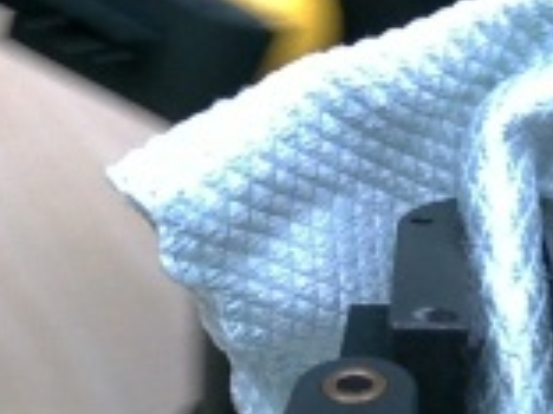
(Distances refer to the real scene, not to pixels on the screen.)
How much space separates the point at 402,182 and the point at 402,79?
16mm

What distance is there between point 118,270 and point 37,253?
1.15 inches

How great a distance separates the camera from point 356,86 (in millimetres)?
103

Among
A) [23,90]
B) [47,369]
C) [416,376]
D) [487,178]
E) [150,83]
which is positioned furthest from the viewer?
[23,90]

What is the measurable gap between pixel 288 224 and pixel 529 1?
47 millimetres

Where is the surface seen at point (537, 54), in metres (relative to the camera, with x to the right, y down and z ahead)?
(0.038, -0.023, 0.109)

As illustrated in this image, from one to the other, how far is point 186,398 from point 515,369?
174 mm

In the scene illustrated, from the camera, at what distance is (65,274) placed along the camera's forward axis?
28.1cm

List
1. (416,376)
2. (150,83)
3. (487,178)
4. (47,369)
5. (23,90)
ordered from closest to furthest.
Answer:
(416,376)
(487,178)
(150,83)
(47,369)
(23,90)

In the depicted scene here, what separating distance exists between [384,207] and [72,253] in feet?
0.645

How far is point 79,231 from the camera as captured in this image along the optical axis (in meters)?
0.298

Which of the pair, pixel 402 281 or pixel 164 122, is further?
pixel 164 122

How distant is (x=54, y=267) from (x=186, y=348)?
5.9 centimetres

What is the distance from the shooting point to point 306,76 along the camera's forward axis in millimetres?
102

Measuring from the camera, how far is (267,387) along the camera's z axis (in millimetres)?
119

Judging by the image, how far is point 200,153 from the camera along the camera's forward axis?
0.328ft

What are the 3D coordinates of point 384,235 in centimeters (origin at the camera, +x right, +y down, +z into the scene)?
(1.6, 0.4, 11.5)

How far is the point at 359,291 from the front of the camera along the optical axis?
0.115 m

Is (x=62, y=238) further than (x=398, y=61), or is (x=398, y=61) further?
(x=62, y=238)

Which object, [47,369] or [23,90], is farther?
[23,90]

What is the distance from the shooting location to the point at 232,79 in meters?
0.106

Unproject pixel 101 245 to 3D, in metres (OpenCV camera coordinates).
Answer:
(-0.061, 0.014, 0.292)

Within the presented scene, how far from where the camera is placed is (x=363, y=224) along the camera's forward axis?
0.113 metres
